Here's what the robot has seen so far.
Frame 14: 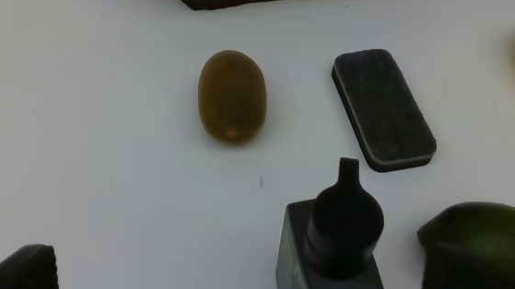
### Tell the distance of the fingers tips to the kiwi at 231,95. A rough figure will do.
Around 31 cm

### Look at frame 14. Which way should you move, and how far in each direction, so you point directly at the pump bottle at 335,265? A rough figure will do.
Right: 5 cm; down: 9 cm

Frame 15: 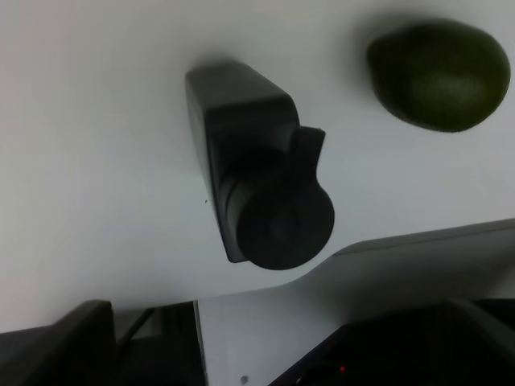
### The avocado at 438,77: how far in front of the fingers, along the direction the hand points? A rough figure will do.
Around 15 cm

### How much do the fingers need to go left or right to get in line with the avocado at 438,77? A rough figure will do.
Right: 9 cm

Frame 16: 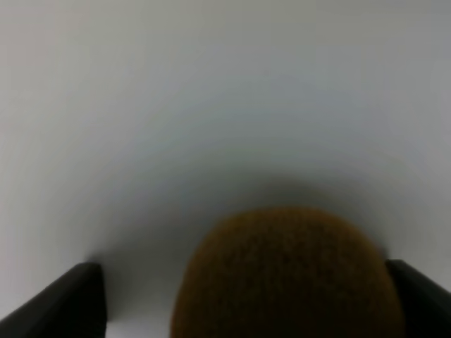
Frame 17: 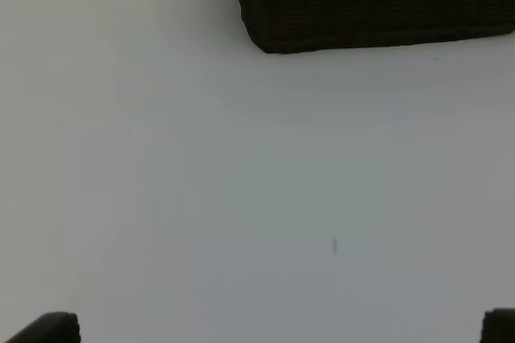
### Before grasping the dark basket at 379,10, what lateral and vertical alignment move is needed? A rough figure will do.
Right: 9 cm; up: 1 cm

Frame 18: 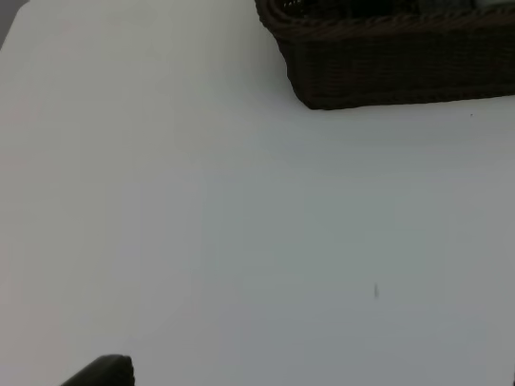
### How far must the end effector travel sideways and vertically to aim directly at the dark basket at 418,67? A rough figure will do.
Right: 9 cm; up: 1 cm

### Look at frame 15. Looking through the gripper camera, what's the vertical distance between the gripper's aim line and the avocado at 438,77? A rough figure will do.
Up: 3 cm

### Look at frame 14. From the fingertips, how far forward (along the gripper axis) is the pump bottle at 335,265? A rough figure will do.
Around 12 cm

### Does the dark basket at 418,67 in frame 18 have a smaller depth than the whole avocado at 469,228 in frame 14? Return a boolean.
False

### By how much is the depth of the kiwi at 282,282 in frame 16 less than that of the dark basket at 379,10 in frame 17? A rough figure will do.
38 cm

